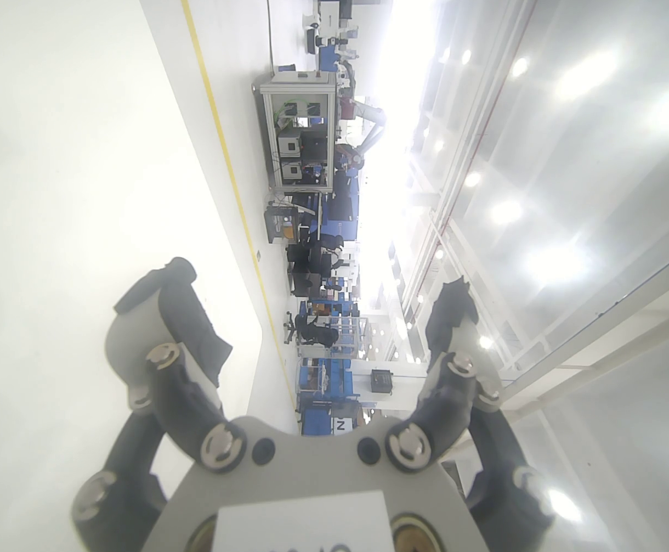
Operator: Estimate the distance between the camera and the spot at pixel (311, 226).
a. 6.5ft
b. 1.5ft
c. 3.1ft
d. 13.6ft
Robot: d. 13.6ft
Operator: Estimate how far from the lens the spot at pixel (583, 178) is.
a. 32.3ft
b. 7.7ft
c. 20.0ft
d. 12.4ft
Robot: d. 12.4ft
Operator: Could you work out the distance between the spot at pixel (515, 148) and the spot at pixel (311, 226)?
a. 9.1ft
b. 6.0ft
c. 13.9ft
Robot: c. 13.9ft
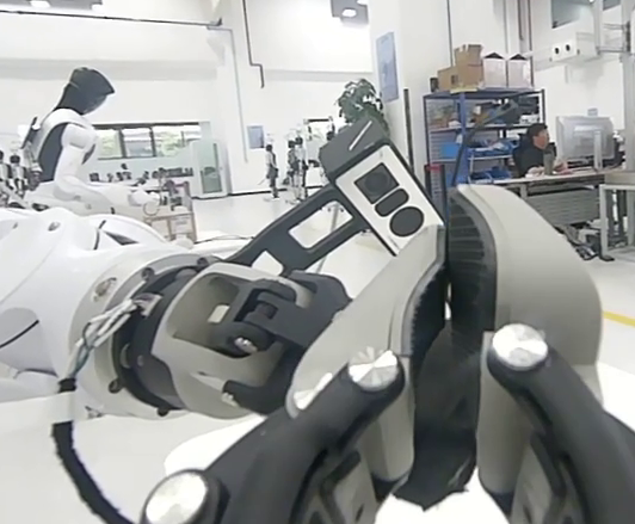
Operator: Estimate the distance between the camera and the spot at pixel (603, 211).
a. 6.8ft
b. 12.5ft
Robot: b. 12.5ft
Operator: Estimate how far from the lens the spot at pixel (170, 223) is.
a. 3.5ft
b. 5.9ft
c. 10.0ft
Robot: c. 10.0ft
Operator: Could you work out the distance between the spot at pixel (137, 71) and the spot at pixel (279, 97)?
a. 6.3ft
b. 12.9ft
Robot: a. 6.3ft
